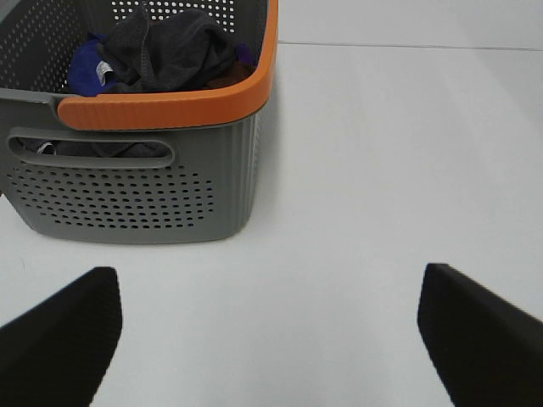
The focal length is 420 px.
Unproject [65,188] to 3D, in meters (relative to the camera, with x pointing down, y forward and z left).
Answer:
(0.003, 0.353, 0.171)

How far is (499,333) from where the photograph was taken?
0.280ft

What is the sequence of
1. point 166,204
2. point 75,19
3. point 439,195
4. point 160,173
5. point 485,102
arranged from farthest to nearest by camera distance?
point 485,102, point 75,19, point 439,195, point 166,204, point 160,173

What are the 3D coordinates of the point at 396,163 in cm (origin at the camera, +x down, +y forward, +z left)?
(-2.7, 52.0, -15.7)

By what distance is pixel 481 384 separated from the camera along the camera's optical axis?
92 mm

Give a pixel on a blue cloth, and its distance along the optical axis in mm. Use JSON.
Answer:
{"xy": [86, 69], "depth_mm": 498}

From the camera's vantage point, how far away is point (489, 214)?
47.0 cm

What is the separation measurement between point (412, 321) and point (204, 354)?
0.186m

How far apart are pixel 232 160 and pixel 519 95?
51.2cm

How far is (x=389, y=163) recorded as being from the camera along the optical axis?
1.703 feet

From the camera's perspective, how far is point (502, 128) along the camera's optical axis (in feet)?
1.891

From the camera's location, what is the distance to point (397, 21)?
0.783m

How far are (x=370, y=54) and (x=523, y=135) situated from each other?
0.263 m

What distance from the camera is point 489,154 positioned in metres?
0.538

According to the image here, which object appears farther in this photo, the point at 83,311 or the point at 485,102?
the point at 485,102

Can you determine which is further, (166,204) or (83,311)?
(166,204)

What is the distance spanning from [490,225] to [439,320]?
399mm

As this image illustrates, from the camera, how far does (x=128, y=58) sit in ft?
1.498
